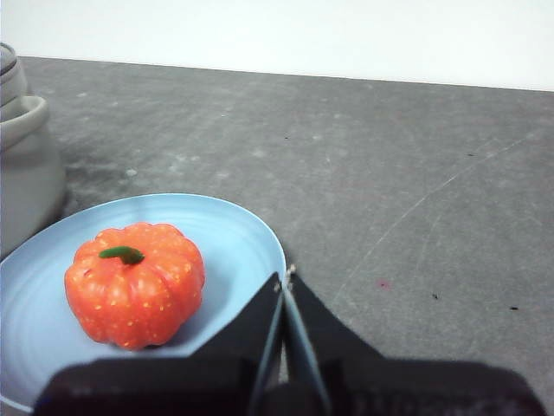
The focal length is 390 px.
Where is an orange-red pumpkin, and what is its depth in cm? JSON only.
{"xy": [134, 282], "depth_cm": 22.0}
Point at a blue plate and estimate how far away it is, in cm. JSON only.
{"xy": [227, 235], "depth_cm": 33.0}
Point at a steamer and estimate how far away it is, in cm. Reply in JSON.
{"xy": [25, 165], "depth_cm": 28.1}
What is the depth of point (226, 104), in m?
0.614
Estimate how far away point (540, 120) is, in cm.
55.6
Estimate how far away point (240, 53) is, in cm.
76.1
